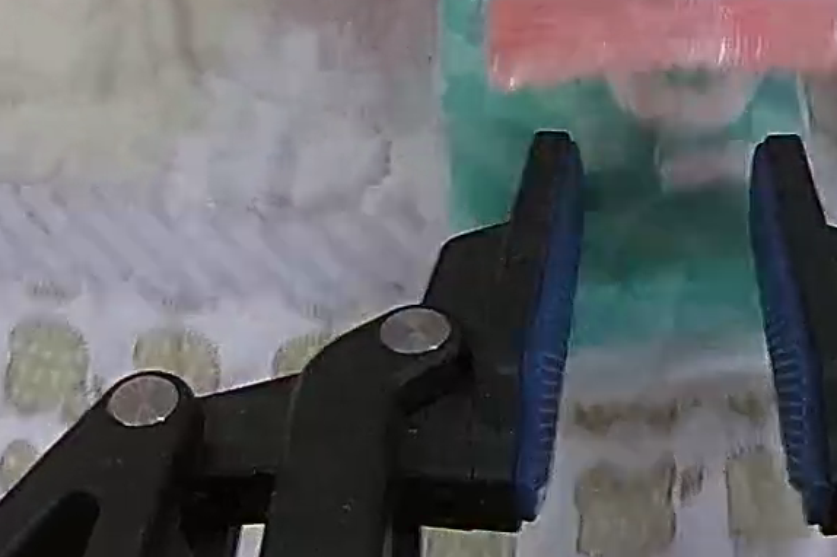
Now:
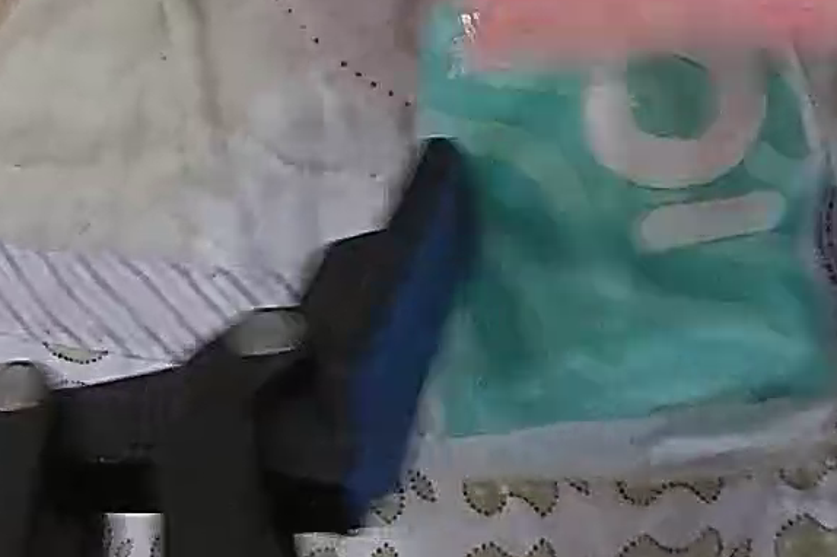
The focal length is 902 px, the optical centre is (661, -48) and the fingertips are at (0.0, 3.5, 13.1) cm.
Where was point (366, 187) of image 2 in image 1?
[338, 122]
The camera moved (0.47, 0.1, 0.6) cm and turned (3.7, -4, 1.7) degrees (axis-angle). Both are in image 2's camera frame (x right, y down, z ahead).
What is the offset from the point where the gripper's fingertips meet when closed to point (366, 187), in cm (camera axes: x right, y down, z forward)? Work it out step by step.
Same point in image 1: (338, 122)
Lens distortion: large, but it mostly cancels out here
Without the rotation = (338, 122) rotated by (-3.7, 4, -1.7) degrees = (409, 187)
Parallax in x = 409 - 366 = 43 px
Pixels from centre = 409 - 661 = -252 px
Depth = (focal length · move right - pixels from centre · move ahead) / parallax = (902 · 0.47 - (-252) · 0.6) / 43 = (423.94 - (-151.2)) / 43 = 575.14 / 43 = 13.4 cm
Right of the camera ≈ -4.7 cm
Down from the camera ≈ 3.7 cm
From the fingertips = (right, down, depth) - fingertips = (-4.7, 3.7, 13.4) - (0.0, 3.5, 13.1) = (-4.7, 0.2, 0.3) cm
Between the fingers? maybe
